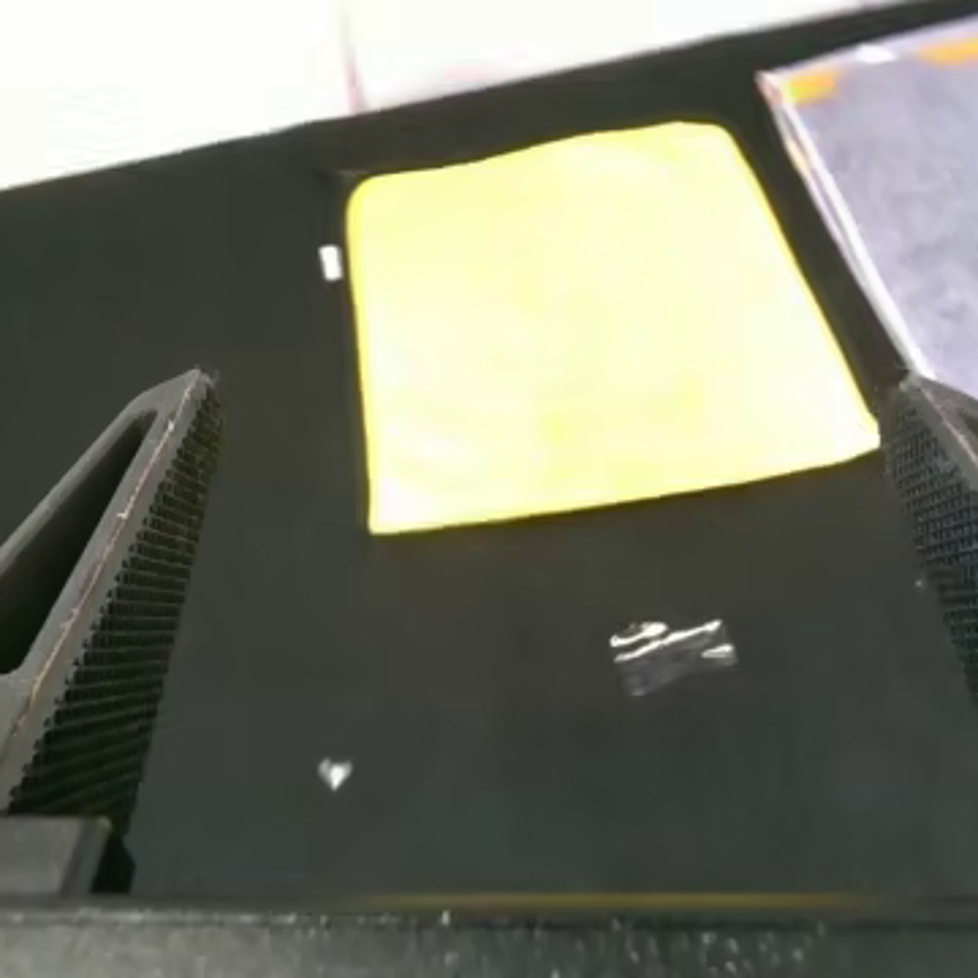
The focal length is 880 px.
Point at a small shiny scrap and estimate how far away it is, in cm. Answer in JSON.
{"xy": [666, 647], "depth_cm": 44.9}
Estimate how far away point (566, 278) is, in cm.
56.1
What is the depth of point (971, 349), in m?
0.518
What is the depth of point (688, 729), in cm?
42.8
